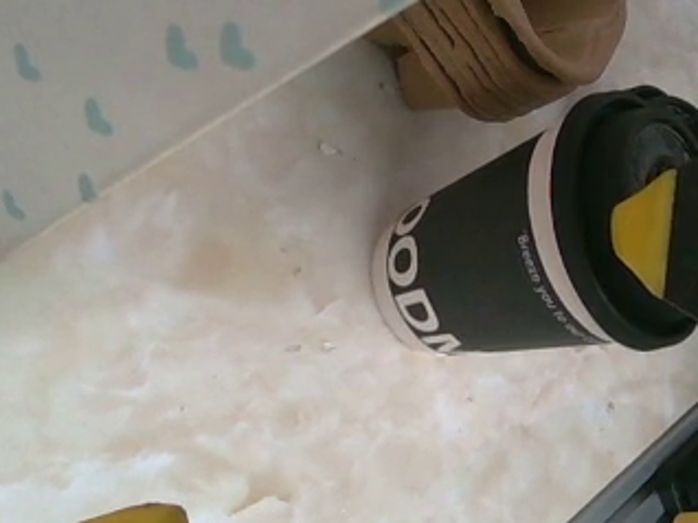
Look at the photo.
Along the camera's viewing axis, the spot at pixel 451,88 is 346 millimetres out.
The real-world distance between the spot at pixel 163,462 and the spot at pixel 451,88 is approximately 178 millimetres.
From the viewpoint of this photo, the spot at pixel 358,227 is 357 millimetres away.
